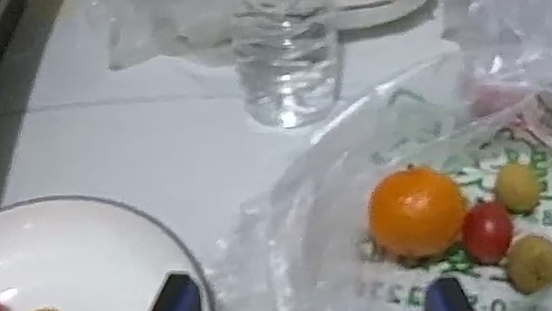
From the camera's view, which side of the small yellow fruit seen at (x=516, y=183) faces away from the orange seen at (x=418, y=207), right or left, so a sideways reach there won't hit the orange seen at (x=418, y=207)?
right
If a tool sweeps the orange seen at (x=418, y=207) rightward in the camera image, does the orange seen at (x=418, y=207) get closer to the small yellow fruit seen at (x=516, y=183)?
yes
